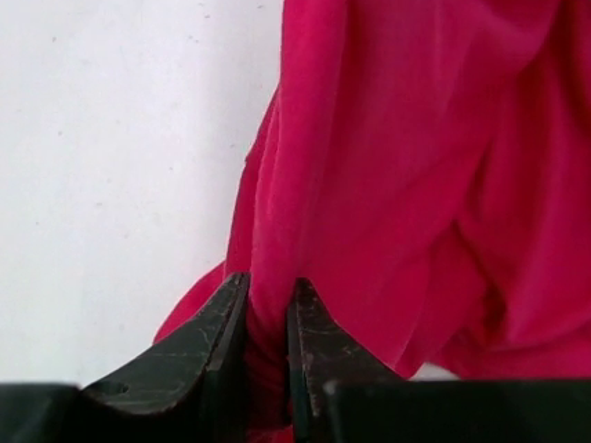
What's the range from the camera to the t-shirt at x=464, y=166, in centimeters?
25.7 cm
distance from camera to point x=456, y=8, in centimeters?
22.1 cm
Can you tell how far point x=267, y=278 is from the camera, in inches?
4.9 in
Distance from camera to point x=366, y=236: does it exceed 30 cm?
nope
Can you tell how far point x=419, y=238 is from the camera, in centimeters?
24.4 cm
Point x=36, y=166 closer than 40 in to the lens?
yep
